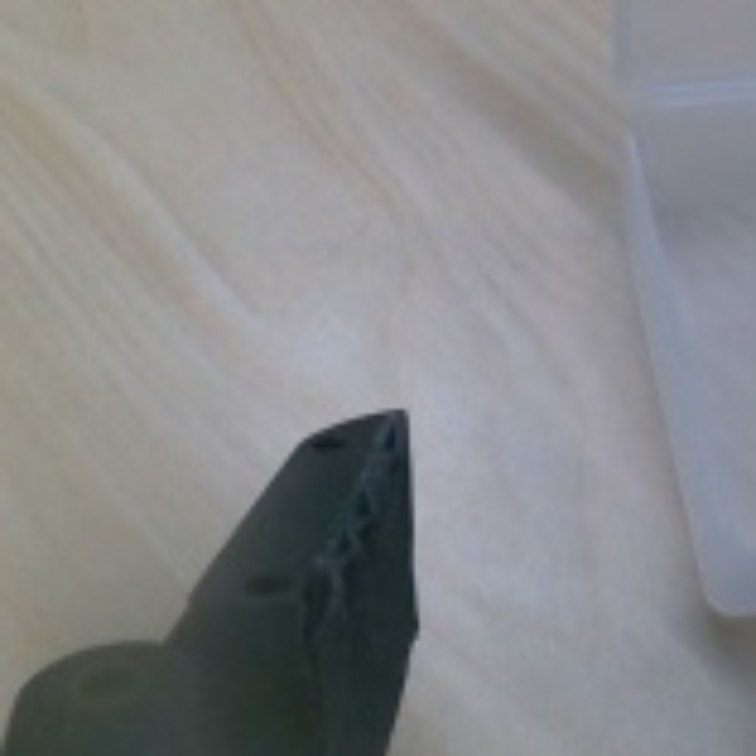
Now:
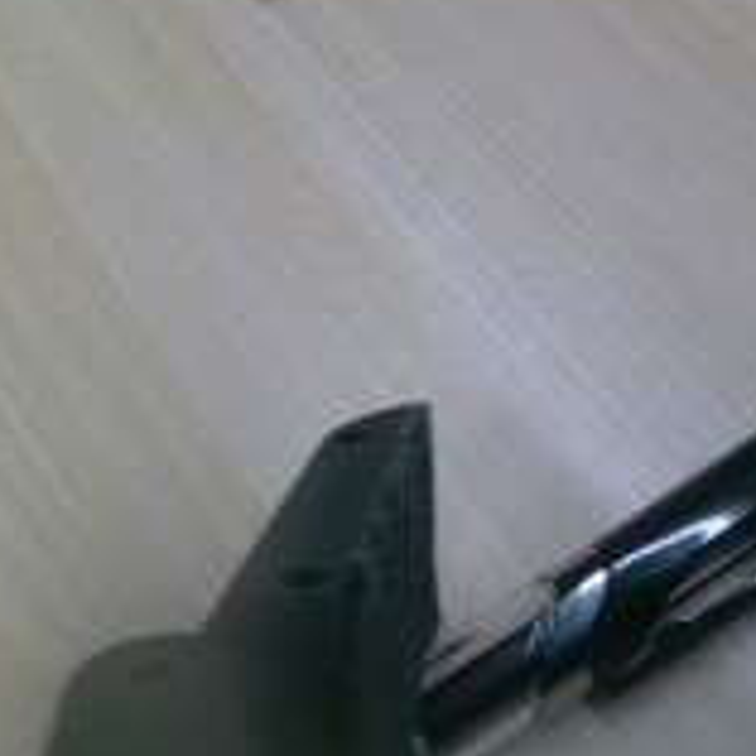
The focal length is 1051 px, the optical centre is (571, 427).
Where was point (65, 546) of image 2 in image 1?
out of view
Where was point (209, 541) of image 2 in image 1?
out of view
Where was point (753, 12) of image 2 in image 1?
[6, 302]
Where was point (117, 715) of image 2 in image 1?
on the gripper
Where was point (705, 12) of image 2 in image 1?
out of view
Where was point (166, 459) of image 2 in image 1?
out of view
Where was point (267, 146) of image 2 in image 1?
out of view
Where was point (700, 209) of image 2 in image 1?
out of view
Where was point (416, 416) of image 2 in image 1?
on the gripper
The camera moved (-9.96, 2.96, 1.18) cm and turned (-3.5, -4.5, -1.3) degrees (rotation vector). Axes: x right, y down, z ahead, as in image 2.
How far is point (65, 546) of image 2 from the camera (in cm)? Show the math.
Match in image 1: out of view, so can't triangulate
Estimated depth ≈ 11.9 cm
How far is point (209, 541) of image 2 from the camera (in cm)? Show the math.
Match in image 1: out of view, so can't triangulate
Estimated depth ≈ 11.8 cm
